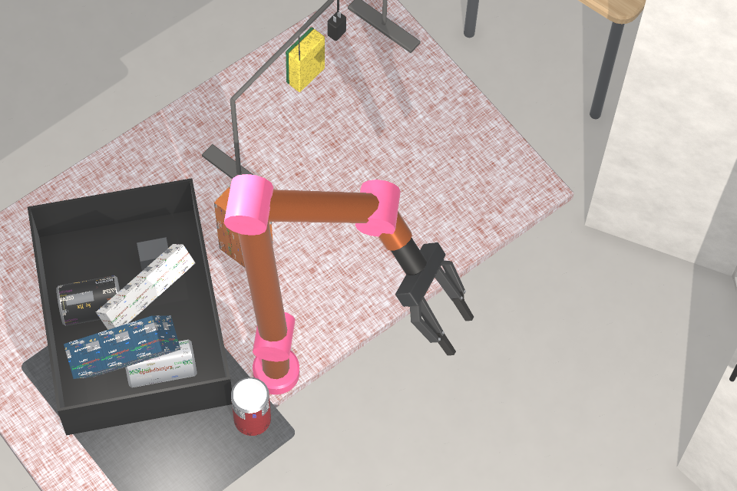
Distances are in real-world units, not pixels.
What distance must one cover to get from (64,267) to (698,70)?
1307 millimetres

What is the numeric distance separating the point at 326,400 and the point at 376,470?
0.202 meters

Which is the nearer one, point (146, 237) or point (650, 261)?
point (146, 237)

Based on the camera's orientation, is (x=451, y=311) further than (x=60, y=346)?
Yes

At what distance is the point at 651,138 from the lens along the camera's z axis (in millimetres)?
4088

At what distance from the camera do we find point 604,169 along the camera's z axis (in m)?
4.273

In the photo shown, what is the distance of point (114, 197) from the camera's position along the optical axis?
3464 mm

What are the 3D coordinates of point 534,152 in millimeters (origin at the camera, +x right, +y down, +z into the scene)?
(317, -178, 3644)

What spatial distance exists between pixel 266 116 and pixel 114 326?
550mm

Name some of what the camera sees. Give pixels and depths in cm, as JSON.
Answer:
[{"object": "can", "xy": [163, 367], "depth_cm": 337.0}]

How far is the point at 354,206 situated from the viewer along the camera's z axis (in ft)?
9.713

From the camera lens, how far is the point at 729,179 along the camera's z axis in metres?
4.116

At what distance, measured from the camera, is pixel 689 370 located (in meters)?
4.382

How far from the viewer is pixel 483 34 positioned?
15.635ft

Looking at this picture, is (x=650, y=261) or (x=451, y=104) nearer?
(x=451, y=104)

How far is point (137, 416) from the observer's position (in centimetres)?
336.9

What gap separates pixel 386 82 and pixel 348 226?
0.321m

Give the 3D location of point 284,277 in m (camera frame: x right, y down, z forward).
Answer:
(-0.155, 0.059, 3.519)
